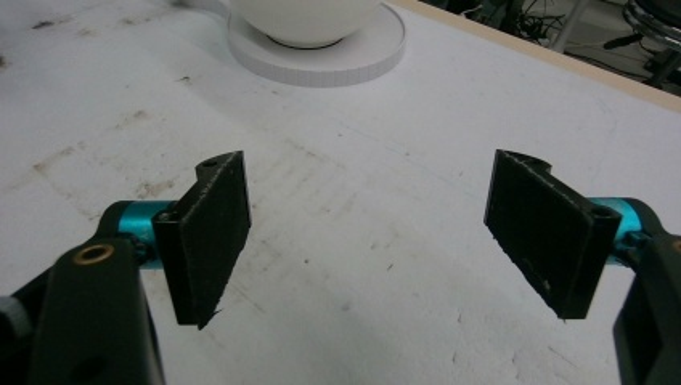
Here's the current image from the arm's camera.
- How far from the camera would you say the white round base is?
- 30.1 cm
